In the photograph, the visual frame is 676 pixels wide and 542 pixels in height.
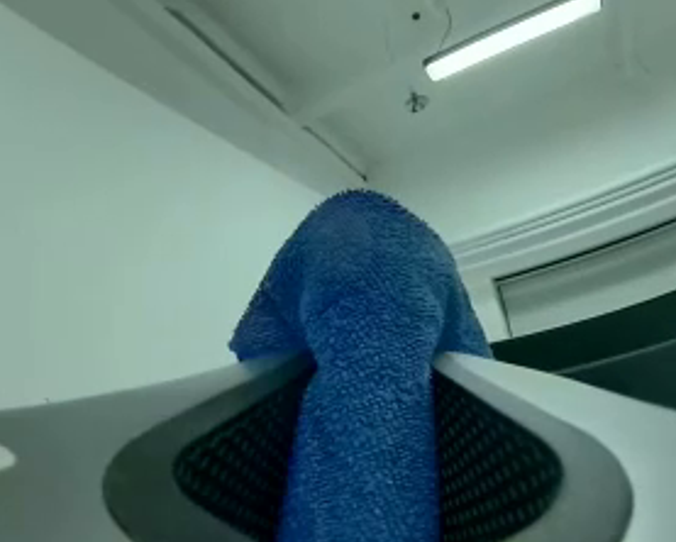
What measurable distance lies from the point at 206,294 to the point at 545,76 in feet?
10.229

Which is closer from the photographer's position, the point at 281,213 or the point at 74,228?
the point at 74,228

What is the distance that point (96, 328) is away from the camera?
122.5 centimetres

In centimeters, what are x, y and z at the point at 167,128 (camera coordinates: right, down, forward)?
(-89.1, -68.5, 172.1)

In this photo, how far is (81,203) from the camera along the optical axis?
1.269m

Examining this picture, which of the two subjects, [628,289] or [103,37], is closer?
[103,37]

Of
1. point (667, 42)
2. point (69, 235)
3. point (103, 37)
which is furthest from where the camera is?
point (667, 42)

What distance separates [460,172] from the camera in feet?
10.666

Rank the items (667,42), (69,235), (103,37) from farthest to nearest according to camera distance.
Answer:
(667,42), (103,37), (69,235)

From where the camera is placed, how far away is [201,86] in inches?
90.35

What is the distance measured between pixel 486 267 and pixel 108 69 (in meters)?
3.134

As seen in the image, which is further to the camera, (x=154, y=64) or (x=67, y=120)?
(x=154, y=64)

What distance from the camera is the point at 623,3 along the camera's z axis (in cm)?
176.9

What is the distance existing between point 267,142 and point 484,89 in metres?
1.947

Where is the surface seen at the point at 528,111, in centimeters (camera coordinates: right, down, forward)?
(175.6, -141.4, 288.0)

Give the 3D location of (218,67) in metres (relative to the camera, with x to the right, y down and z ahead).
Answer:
(-0.889, -1.392, 2.304)

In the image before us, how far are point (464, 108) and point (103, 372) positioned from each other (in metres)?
3.241

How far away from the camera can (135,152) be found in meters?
1.532

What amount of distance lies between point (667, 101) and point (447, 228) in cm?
226.1

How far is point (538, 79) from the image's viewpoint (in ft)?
8.630

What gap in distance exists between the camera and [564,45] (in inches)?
89.26

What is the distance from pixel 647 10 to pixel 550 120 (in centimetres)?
128.2

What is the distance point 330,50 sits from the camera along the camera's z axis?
8.201ft
